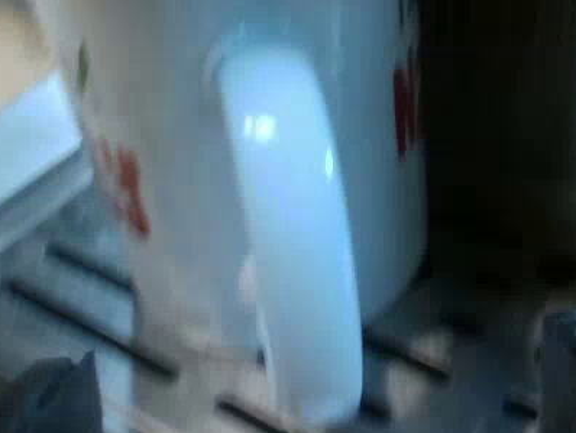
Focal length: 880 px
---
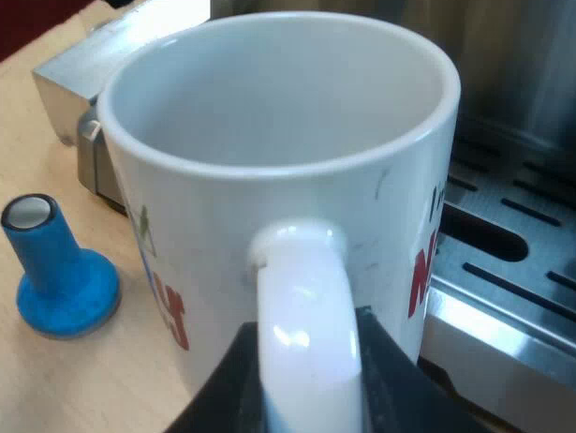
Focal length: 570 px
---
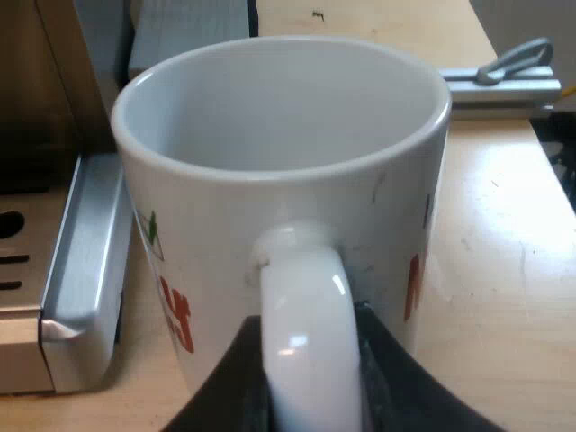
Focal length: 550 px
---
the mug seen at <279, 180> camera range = 108 mm
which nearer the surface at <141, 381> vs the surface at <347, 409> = The surface at <347, 409>
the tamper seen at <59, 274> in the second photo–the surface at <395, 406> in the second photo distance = 236 mm
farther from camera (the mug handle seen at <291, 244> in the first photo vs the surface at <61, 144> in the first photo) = The surface at <61, 144> in the first photo
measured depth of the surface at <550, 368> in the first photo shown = 109 mm
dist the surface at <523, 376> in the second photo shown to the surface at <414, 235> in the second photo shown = 141 mm
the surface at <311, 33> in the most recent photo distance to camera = 523 mm
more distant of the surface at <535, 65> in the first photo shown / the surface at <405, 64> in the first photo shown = The surface at <535, 65> in the first photo shown
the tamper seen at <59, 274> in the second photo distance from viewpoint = 275 mm
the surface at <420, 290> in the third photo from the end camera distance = 215 mm
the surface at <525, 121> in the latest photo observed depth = 443 mm
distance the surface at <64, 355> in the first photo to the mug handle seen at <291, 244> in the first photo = 102 mm
